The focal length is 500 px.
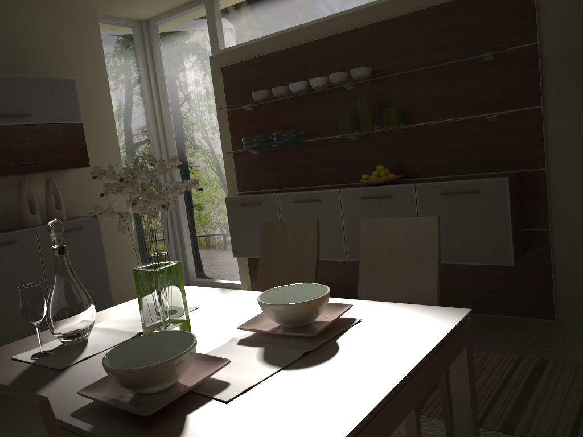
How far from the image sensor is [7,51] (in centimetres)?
431

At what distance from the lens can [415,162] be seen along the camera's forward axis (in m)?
3.85

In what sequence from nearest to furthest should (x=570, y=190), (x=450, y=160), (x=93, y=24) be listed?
(x=570, y=190)
(x=450, y=160)
(x=93, y=24)

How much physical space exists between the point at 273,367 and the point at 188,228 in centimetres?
459

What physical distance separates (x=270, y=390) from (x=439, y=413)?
158cm

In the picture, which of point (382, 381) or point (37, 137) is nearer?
point (382, 381)

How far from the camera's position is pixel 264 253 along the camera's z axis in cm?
257

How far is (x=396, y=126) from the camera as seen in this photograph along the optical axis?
12.1ft

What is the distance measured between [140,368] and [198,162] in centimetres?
447

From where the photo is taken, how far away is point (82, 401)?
1.26m

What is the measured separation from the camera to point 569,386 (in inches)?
101

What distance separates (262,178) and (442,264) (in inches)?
72.5

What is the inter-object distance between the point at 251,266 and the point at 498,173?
8.31 feet

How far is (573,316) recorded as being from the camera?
3416 millimetres

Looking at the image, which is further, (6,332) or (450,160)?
(6,332)

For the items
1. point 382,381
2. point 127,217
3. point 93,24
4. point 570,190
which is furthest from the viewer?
point 93,24

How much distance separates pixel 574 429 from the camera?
2201 mm

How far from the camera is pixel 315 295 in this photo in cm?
167

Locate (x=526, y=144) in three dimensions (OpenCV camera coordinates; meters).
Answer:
(1.57, -0.50, 3.37)

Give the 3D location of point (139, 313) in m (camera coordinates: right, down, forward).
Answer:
(-0.60, 0.38, 1.99)

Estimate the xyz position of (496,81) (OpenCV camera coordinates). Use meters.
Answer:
(1.38, -0.93, 3.41)

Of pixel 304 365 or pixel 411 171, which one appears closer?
pixel 304 365

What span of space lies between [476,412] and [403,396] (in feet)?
1.84
